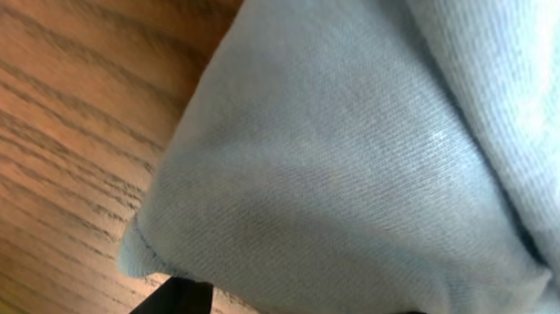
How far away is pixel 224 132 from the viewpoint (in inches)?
2.96

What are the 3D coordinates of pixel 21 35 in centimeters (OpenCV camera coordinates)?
(-5.7, -2.7, 7.9)

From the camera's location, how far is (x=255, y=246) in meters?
0.076

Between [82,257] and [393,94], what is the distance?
3.48 inches

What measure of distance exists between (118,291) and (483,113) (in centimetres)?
10.0

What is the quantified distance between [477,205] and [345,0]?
5.0 cm

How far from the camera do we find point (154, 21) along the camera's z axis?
7.8 cm

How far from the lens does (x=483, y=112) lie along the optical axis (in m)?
0.068

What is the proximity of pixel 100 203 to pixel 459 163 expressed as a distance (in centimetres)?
8.5

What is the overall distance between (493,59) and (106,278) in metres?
0.106

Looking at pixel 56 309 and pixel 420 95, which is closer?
pixel 420 95

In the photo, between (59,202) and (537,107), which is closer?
(537,107)

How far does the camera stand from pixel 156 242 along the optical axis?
79 mm

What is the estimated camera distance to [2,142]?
0.282 ft

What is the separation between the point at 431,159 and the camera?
7.1 cm

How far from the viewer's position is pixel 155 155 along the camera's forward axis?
0.088m

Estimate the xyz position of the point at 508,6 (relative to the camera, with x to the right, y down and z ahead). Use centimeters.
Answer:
(4.1, -2.7, 6.3)

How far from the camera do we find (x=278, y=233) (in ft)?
0.248

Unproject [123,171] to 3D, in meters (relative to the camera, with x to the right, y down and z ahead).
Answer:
(-0.039, 0.004, 0.089)

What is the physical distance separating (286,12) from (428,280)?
64mm
